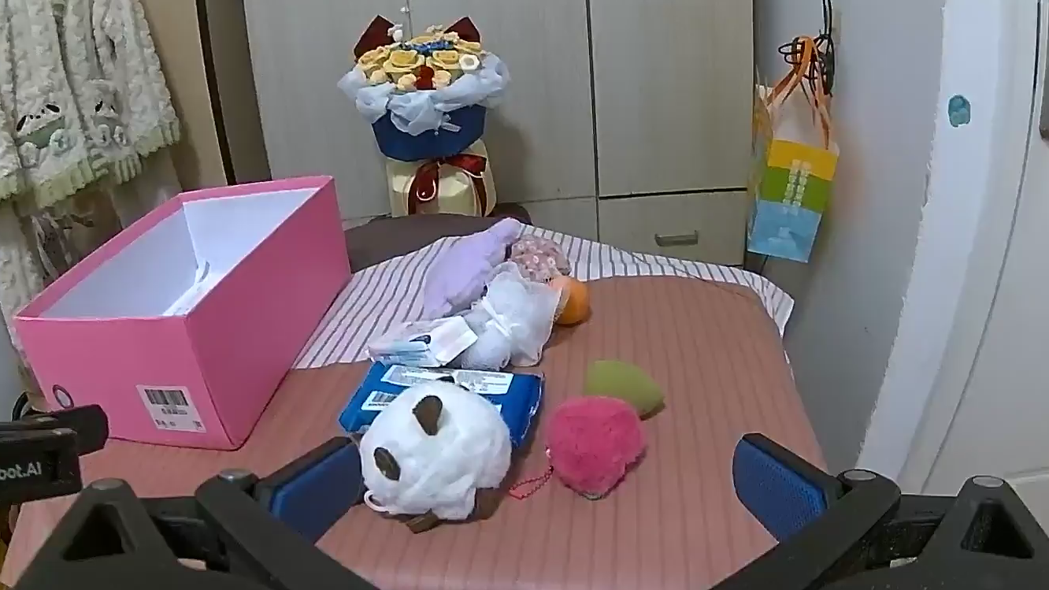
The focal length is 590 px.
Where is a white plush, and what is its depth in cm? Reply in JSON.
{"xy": [456, 461], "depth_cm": 29.1}
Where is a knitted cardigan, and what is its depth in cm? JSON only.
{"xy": [57, 99], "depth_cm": 79.9}
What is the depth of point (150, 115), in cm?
103.5
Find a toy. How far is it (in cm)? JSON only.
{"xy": [596, 440], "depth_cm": 32.4}
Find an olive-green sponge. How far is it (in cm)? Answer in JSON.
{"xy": [622, 380], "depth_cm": 36.8}
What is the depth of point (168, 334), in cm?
31.4
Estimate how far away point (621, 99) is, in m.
1.14
